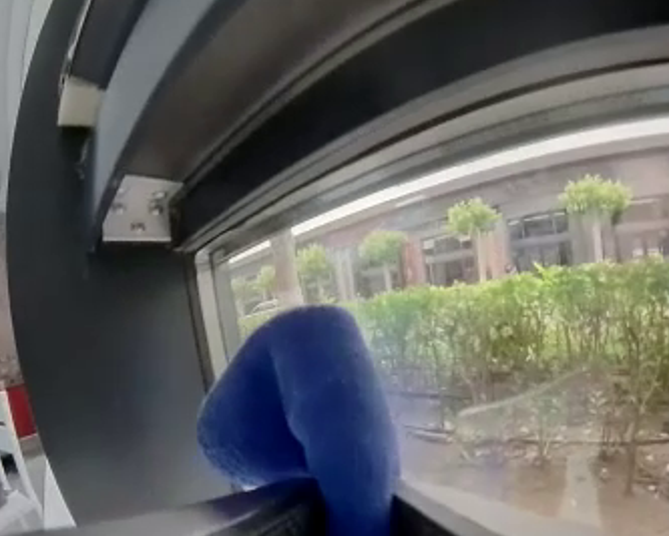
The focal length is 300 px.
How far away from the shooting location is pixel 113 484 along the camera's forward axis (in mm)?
136

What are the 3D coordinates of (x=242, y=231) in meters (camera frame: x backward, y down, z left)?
(-0.171, -0.021, 0.052)

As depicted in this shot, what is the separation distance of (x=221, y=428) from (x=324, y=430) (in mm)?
46

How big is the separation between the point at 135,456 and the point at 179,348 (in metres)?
0.077

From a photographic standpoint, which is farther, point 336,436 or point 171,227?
point 171,227

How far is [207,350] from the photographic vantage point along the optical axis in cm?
20.3

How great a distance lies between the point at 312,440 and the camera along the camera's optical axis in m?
0.084

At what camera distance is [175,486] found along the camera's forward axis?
0.532 feet

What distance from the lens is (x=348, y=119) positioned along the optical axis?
0.292 feet

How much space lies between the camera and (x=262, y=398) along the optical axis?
10.0 cm

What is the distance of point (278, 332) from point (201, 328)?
0.126 m

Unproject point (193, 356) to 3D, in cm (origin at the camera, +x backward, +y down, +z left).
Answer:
(-19.6, 5.8, 9.9)

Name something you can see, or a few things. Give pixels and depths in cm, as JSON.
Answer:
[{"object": "blue cloth", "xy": [300, 406], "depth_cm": 9.1}]

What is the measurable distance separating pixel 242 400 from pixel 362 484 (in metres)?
0.054

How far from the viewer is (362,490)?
71 millimetres

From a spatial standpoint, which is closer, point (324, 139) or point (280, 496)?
point (280, 496)

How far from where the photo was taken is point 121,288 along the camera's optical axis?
17.1 cm

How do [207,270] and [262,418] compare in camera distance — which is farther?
[207,270]
